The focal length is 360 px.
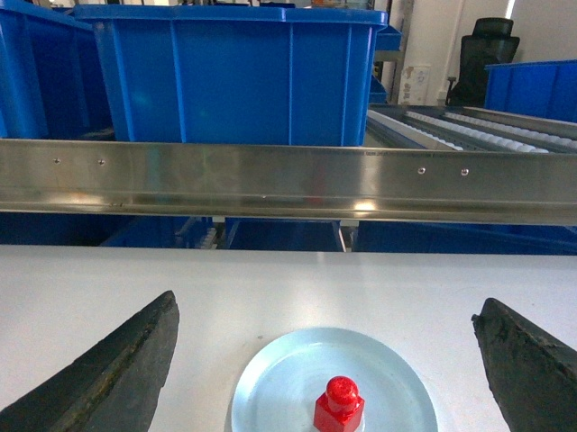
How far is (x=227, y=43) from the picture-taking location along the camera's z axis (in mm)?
409

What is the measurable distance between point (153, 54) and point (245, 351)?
1.164ft

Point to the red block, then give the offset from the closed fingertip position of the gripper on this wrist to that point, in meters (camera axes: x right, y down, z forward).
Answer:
(340, 406), offset (0.027, 0.126, 0.192)

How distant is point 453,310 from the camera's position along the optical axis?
1.514 ft

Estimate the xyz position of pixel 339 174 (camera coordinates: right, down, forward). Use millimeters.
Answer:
(56, -63, 463)

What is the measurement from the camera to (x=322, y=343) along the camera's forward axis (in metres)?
0.403

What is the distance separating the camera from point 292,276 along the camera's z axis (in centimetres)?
51.4

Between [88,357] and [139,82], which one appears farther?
[139,82]

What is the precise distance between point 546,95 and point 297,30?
3.074 feet

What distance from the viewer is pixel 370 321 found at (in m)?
0.441

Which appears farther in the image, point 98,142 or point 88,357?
point 98,142

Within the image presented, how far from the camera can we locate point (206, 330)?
424 mm

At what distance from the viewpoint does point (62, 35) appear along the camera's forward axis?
0.500 m

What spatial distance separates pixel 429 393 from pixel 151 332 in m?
0.330

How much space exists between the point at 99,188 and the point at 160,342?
0.453 m

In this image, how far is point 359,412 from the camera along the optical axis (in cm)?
30.6

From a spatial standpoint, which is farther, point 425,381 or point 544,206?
point 544,206

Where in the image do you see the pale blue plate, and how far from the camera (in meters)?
(280, 379), 0.367 meters

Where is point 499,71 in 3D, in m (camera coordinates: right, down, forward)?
(0.643, -0.481, 1.133)
